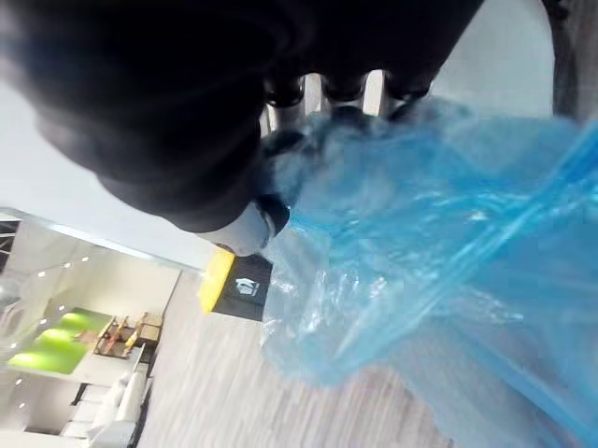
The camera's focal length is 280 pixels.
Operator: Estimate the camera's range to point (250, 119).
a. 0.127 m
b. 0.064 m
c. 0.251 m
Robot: b
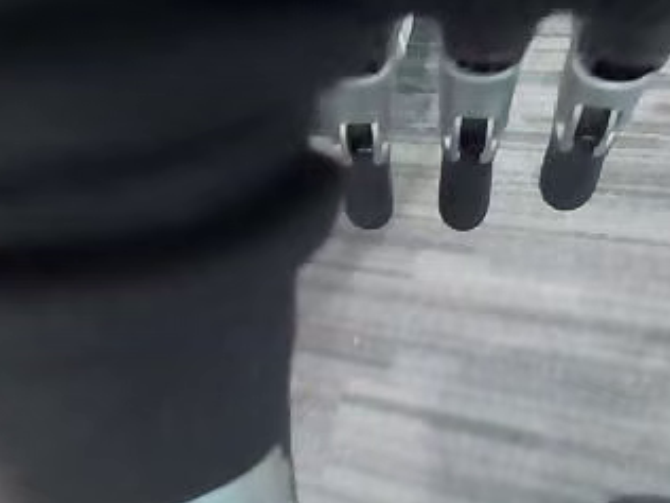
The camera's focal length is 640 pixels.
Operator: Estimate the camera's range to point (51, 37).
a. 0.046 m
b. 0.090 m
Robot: a
